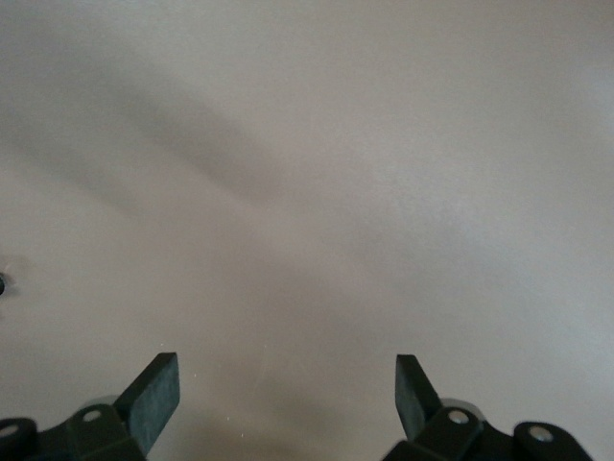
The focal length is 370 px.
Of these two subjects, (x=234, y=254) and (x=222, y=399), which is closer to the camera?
(x=234, y=254)

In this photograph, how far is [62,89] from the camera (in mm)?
242

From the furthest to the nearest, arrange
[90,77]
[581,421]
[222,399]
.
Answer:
[581,421]
[222,399]
[90,77]

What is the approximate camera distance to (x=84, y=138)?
25.4 centimetres

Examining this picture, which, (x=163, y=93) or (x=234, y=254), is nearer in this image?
(x=163, y=93)

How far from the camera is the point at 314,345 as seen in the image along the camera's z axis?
1.091ft

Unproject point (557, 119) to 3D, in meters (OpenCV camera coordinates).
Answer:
(0.188, -0.087, 0.280)

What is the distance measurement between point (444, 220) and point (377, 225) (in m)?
0.056

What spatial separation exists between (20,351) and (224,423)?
185 mm

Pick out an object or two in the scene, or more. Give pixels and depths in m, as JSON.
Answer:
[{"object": "bench", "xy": [317, 172], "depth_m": 0.278}]

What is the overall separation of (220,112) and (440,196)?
0.584ft

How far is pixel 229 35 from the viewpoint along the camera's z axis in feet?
0.788

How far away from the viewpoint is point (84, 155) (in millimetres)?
258

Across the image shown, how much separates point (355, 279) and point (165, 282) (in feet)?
0.508

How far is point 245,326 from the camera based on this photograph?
1.045 feet

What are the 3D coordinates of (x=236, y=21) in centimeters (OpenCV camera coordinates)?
(-4.7, -13.7, 23.8)

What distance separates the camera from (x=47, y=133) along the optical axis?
0.823 feet

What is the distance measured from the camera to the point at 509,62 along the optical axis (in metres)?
0.262
